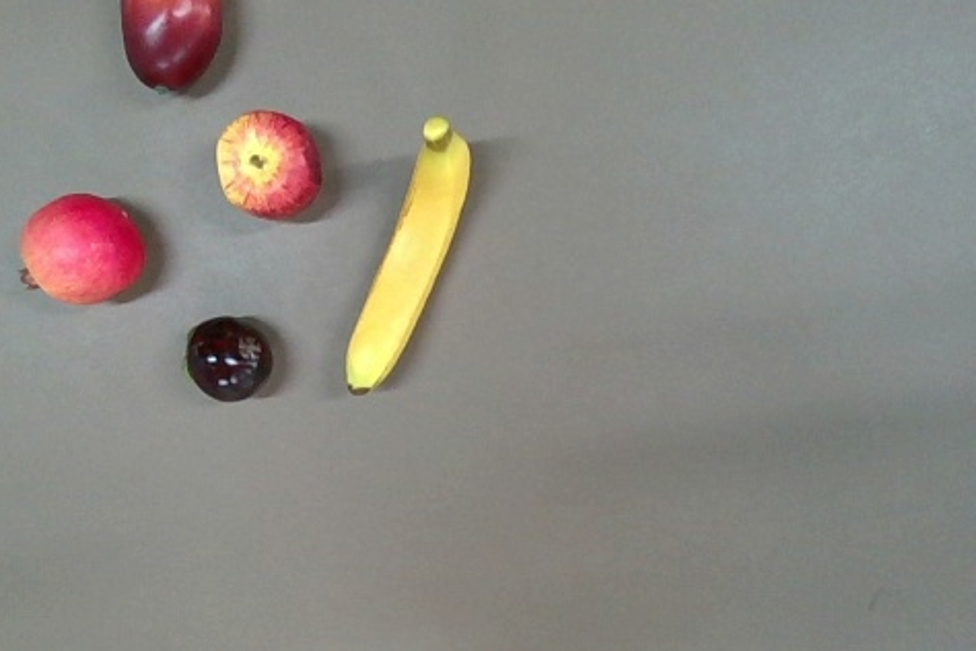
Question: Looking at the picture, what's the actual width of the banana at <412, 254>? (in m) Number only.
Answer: 0.041

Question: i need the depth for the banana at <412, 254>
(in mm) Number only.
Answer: 542

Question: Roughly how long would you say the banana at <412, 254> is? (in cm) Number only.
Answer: 18.2

